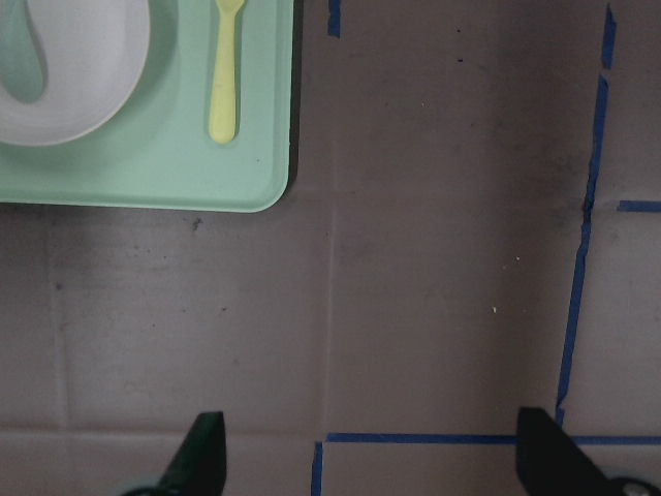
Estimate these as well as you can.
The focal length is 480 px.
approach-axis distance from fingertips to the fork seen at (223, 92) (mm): 259
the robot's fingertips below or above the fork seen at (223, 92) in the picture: below
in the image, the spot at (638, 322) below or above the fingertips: above
